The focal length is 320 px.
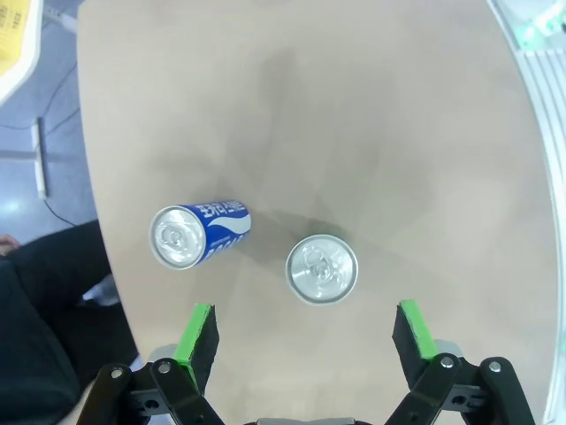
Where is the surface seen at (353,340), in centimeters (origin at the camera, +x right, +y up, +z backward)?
(8.6, -14.5, -35.8)

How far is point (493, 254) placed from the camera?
1.044 ft

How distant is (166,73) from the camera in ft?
1.235

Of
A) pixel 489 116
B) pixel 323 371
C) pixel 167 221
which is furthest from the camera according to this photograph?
pixel 323 371

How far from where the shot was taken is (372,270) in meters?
0.347

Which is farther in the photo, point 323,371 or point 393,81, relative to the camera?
point 323,371

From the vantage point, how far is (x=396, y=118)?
329mm

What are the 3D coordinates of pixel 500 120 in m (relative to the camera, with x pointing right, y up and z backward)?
(0.257, 0.115, -0.304)

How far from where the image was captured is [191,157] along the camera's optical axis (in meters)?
0.377

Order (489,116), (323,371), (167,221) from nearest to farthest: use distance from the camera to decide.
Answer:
(167,221), (489,116), (323,371)

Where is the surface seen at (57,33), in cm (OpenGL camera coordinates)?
(-144.4, 119.2, -144.3)

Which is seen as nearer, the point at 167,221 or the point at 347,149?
the point at 167,221

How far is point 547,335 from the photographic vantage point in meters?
0.307

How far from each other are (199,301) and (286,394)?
0.551 ft

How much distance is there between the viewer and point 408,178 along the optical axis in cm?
33.2

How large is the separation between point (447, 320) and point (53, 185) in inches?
75.55

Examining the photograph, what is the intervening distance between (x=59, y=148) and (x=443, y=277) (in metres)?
1.889

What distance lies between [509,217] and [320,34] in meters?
0.312

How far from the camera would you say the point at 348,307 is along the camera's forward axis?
35.6 centimetres

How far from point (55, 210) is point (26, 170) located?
398mm

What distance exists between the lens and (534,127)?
294 millimetres

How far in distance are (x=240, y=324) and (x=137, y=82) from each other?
1.153 feet

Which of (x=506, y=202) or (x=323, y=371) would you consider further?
(x=323, y=371)
